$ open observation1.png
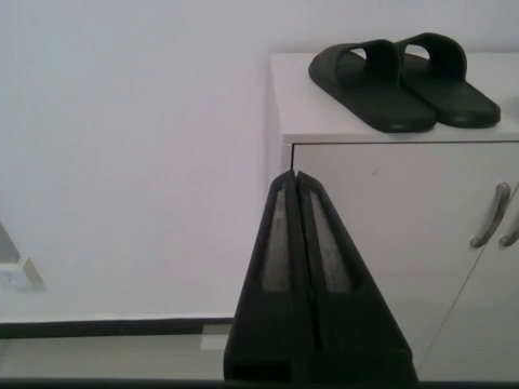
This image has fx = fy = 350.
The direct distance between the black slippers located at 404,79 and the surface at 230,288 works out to 52 cm.
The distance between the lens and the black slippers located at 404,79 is 32 cm.
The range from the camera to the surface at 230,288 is 71 cm.
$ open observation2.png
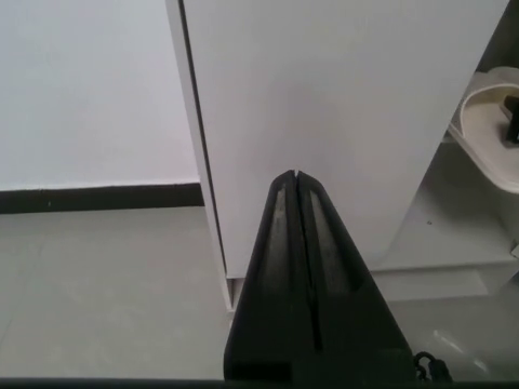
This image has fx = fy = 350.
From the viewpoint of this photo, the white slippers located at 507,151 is 30 cm away.
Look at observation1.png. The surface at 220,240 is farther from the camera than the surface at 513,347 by 15 cm.
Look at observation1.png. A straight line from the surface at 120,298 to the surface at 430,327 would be 57 cm long.
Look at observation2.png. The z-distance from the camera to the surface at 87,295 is 54 cm.
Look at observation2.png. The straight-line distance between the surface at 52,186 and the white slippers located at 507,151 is 63 cm.
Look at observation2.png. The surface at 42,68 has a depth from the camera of 45 cm.
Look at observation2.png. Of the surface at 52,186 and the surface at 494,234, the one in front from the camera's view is the surface at 494,234.
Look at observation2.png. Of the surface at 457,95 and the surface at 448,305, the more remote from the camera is the surface at 448,305.
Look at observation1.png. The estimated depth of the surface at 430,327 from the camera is 43 cm.
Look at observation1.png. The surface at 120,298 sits 71 cm from the camera.
